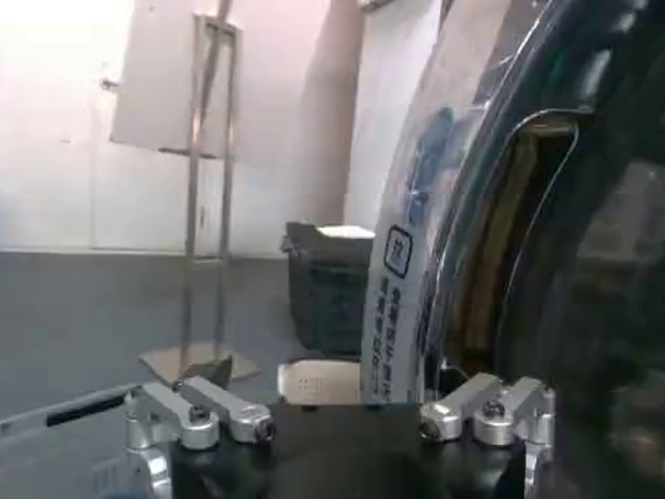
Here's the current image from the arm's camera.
Seen from the camera, pixel (209, 198) lies at a depth of 3.09 m.
The estimated depth of pixel (133, 240) from the camera is 3.09 m.
From the viewpoint of this photo, pixel (337, 376) is 1.05 m away.
Between pixel (106, 164) and pixel (363, 176), the greater distance from the camera belongs to pixel (106, 164).
In this photo, of pixel (91, 231) and pixel (362, 311), the one closer to the camera is pixel (362, 311).
